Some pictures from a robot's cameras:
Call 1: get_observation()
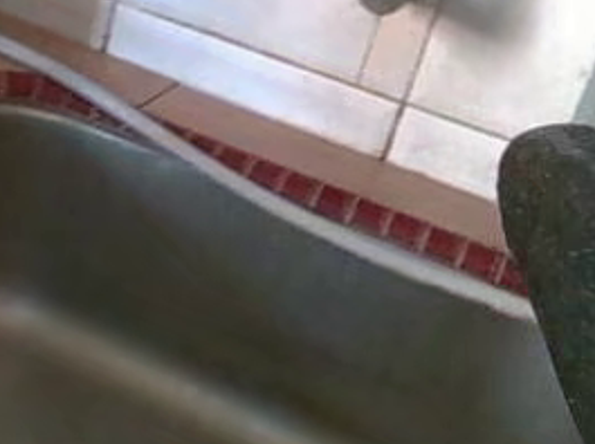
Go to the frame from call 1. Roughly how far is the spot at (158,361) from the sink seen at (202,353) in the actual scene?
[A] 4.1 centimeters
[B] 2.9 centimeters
B
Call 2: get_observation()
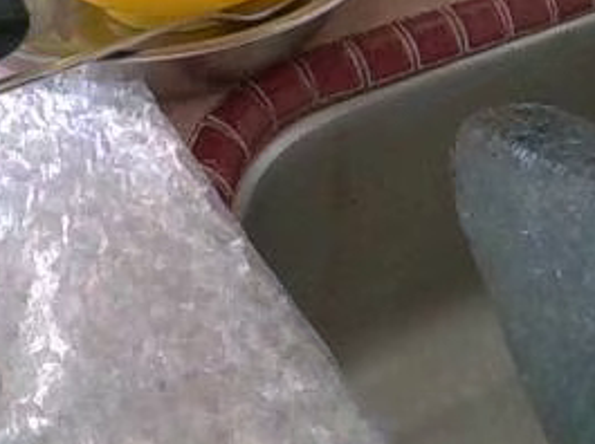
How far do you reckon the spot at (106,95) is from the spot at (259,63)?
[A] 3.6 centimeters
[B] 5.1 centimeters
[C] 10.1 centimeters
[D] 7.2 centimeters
B
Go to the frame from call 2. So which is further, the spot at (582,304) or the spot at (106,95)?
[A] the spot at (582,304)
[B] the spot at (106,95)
B
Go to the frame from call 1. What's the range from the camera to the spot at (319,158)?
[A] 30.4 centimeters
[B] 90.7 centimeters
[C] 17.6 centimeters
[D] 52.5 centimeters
D
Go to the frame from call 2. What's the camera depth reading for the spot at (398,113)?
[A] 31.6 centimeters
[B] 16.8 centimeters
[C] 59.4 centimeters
A
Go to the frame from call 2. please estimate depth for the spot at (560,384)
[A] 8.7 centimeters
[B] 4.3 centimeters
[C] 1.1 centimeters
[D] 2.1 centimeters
A
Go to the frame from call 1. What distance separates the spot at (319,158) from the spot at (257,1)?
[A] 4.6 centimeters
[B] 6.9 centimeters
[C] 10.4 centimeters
C
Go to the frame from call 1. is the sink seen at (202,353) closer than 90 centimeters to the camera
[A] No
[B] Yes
B
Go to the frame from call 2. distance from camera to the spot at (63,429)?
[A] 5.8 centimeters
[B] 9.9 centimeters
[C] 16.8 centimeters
C
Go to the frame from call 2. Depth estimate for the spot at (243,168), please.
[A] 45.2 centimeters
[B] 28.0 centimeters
B
